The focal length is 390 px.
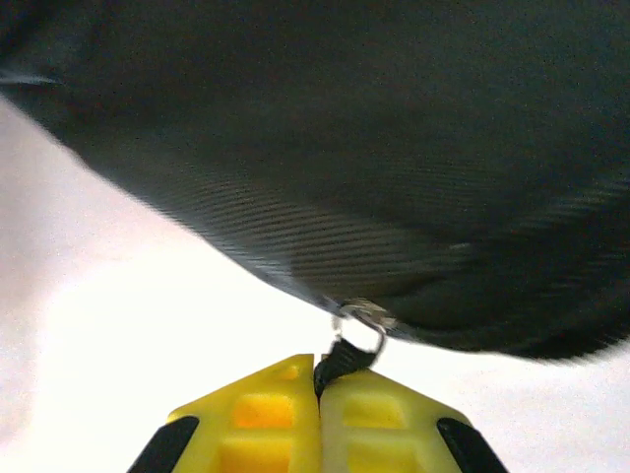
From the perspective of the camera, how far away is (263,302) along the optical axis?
0.644 ft

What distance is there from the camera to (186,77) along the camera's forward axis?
14.7 cm

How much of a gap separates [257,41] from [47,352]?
265mm

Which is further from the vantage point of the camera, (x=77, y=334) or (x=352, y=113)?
(x=77, y=334)

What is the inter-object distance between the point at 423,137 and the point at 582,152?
1.86 inches

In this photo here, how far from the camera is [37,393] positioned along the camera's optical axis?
0.290m

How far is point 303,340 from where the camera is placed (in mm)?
191

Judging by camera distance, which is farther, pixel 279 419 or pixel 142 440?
pixel 142 440

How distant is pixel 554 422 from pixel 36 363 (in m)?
0.329

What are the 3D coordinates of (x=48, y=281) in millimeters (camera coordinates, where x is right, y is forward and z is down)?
(-180, 260, 30)

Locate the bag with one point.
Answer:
(394, 148)

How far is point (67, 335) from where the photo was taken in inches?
10.38

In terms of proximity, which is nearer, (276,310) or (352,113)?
(352,113)

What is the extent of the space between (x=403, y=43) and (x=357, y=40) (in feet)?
0.054

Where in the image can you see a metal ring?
(365, 321)

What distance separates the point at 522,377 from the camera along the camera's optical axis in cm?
15.4

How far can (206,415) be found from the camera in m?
0.065

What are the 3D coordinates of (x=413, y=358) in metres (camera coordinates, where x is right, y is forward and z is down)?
(0.045, 0.171, 0.054)

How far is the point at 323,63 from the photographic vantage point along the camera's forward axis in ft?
0.467
